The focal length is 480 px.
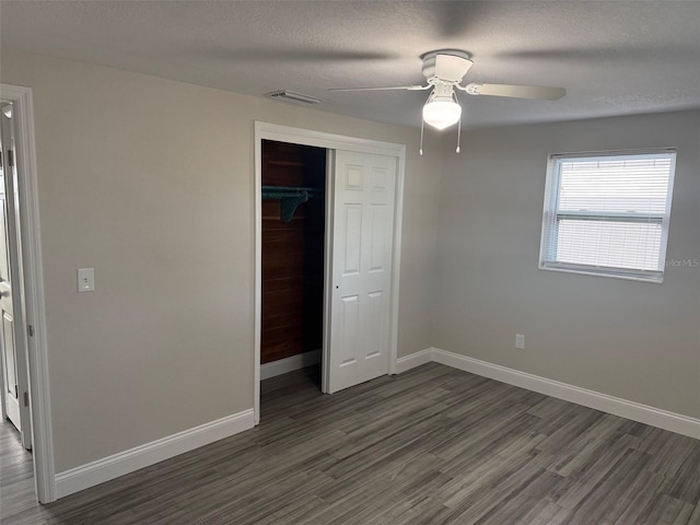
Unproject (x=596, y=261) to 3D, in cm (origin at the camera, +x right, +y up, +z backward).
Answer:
(201, 0, -388)

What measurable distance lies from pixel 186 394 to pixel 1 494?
41.4 inches

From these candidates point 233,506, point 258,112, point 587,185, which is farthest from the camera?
point 587,185

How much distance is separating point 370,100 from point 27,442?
3.10 meters

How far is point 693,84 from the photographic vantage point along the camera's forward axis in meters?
2.56

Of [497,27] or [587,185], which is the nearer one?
[497,27]

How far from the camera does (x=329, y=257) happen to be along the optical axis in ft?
12.9

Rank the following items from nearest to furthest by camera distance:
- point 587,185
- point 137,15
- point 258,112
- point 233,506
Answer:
point 137,15, point 233,506, point 258,112, point 587,185

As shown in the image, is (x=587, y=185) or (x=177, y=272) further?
(x=587, y=185)

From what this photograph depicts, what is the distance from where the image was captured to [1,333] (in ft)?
10.9

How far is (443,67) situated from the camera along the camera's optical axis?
6.73 ft

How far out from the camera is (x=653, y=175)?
11.7ft

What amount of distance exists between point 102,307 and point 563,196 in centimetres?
357

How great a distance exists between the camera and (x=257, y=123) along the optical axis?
3219mm

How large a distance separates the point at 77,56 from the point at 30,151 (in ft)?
1.70

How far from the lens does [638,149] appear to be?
11.7 feet

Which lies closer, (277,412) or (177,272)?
(177,272)

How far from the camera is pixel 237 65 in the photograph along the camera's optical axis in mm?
2408

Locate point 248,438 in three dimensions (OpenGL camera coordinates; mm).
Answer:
(-700, -1215, -3299)

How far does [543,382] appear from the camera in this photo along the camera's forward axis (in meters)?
4.22

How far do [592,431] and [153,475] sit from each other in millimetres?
3046

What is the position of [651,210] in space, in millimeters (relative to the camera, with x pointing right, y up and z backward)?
(2260, 390, -3576)

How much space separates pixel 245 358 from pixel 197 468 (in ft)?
2.54
